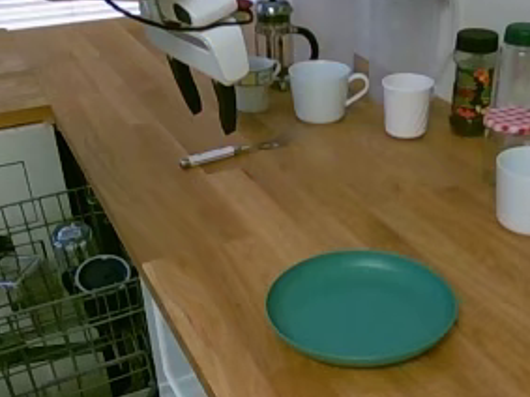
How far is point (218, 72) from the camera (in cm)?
89.3
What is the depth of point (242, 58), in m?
0.884
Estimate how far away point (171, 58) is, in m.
0.991
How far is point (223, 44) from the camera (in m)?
0.860
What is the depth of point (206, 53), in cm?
88.8
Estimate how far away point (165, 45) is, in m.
0.964
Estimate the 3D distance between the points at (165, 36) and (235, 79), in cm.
13.7
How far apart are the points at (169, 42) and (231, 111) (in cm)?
11.9
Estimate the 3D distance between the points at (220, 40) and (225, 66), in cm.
3.1
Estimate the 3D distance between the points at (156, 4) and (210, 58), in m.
0.087
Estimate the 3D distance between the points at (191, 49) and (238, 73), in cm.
7.7
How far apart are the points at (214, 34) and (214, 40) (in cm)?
0.7
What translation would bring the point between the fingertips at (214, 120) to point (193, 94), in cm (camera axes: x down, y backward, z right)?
-3.8, -0.4, -3.0
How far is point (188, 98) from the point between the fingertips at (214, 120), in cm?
4.9
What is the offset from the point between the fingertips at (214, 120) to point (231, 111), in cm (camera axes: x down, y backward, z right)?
-0.1, 5.5, 3.2
